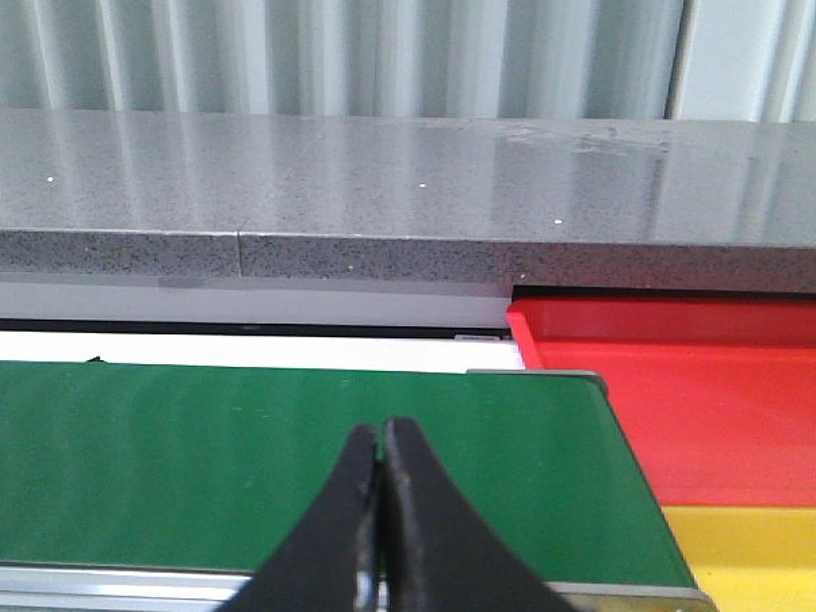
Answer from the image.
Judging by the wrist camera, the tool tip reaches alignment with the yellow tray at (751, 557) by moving down.
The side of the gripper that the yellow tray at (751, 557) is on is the right.
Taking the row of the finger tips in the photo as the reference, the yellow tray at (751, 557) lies below it.
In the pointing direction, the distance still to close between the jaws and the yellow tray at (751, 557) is 17 cm.
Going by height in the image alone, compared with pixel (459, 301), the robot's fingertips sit lower.
